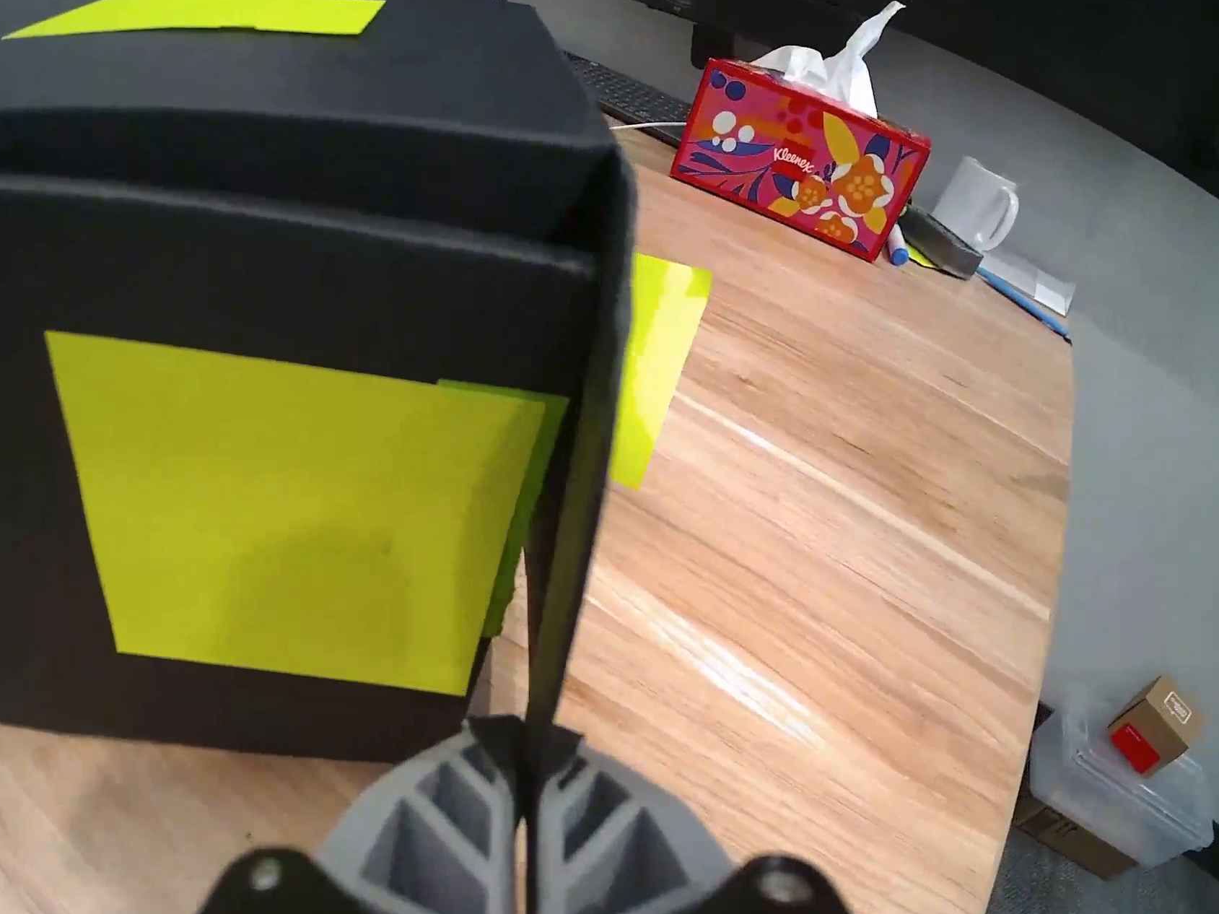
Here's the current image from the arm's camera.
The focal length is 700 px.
For a two-finger grasp, how wide is the red tissue box at pixel (771, 146)? Report lengths in mm. Answer in JSON.
Answer:
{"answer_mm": 119}
How far are the red tissue box at pixel (771, 146) and the keyboard at pixel (630, 102) from each other? Report lengths in mm. Answer in JSON.
Answer:
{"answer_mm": 336}
Quick one: depth of the keyboard at pixel (630, 102)? Report lengths in mm. Answer in JSON.
Answer:
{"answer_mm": 886}
Report the depth value at the mug at pixel (976, 206). Report lengths in mm. Answer in JSON.
Answer:
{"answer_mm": 783}
